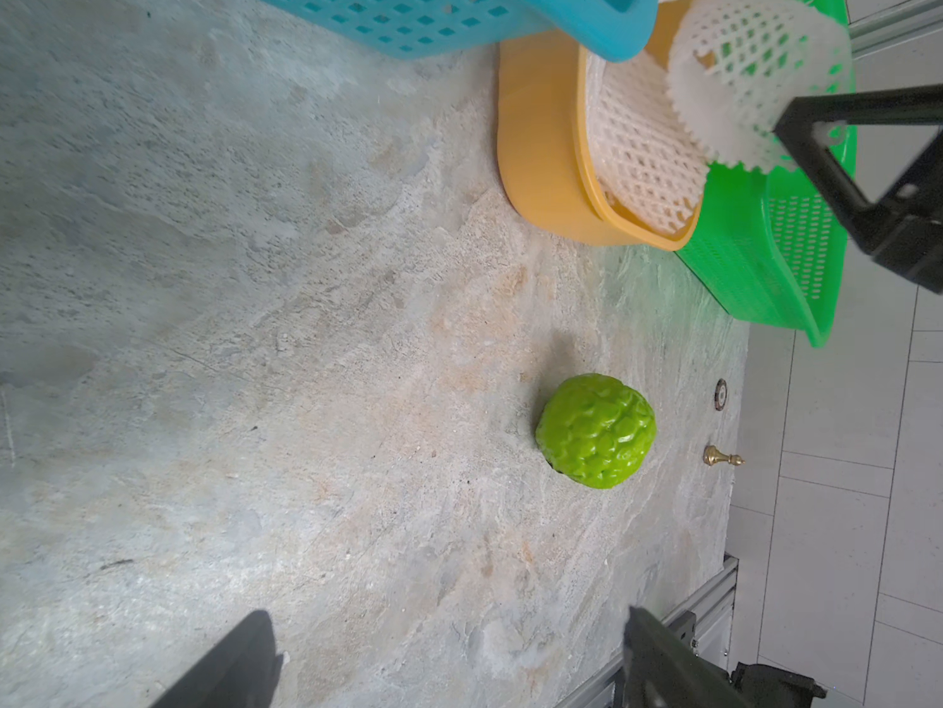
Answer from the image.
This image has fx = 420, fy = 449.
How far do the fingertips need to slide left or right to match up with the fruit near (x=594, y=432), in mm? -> Looks like 86 mm to the right.
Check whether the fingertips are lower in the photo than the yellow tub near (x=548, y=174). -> Yes.
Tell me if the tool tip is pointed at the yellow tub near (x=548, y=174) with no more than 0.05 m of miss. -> no
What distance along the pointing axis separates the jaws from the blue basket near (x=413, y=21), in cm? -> 13.7 cm ahead.
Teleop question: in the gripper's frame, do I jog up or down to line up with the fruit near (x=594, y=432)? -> In the gripper frame, the vertical direction toward the fruit near (x=594, y=432) is down.
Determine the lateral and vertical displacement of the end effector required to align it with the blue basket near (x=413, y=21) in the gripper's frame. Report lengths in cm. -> Move the gripper 1.5 cm to the left and 12.9 cm up.
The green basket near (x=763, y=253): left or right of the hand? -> Hmm, right.
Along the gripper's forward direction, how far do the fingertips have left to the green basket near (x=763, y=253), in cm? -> 26.8 cm more.
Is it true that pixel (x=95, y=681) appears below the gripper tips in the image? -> Yes.
